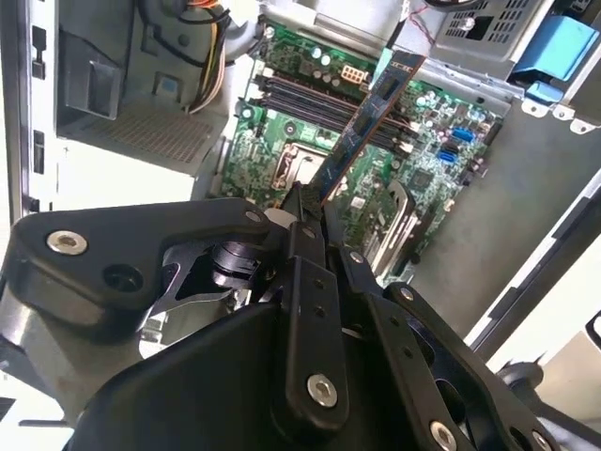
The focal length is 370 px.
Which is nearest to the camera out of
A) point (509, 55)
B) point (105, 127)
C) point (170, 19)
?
point (509, 55)

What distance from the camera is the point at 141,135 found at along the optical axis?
0.26m

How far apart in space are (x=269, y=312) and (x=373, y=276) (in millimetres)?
46

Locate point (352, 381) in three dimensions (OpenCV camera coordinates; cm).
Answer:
(1.1, 3.2, 7.7)

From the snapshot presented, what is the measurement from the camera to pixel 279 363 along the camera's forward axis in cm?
6.8

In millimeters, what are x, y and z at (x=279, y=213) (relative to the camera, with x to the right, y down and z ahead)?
(-7, -4, 134)

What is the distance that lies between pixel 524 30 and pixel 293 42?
0.18 metres

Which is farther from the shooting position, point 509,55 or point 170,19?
point 170,19

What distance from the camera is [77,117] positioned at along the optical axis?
239 mm

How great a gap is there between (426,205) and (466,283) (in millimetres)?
95

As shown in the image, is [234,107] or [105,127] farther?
[234,107]

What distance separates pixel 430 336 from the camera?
0.10m

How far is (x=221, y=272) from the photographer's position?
4.18 inches

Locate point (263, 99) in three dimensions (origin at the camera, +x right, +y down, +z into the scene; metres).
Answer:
(-0.033, -0.114, 0.337)

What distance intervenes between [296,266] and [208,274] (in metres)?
0.03

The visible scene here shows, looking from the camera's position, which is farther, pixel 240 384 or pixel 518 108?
pixel 518 108

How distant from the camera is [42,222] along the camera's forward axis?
69 mm

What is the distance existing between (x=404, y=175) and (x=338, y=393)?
1.139ft

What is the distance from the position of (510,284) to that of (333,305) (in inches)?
9.22

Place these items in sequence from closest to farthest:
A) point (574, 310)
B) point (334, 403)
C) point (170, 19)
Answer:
1. point (334, 403)
2. point (170, 19)
3. point (574, 310)

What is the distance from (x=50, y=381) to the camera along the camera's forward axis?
63 millimetres

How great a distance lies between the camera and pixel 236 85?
34.8 centimetres

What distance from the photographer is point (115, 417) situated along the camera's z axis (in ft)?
0.17
